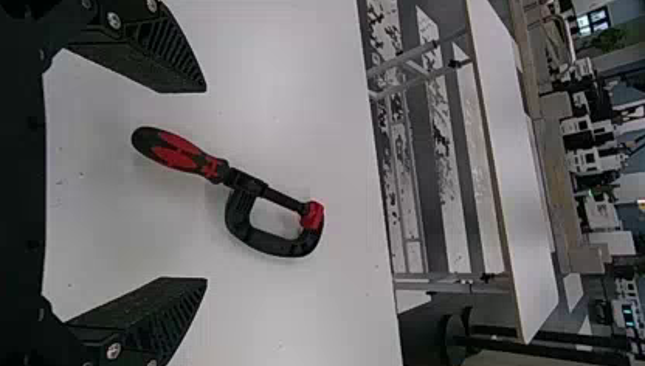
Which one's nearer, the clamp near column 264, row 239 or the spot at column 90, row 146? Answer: Closer: the spot at column 90, row 146
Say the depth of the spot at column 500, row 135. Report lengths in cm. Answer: Estimated at 108.6 centimeters.
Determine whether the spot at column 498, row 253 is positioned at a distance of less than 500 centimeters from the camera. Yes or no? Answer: yes
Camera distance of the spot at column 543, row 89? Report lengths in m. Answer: That's 5.894 meters.
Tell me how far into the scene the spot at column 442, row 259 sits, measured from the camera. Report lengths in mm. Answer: 2307 millimeters or so.
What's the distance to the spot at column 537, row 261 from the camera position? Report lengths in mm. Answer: The spot at column 537, row 261 sits about 1168 millimeters away.
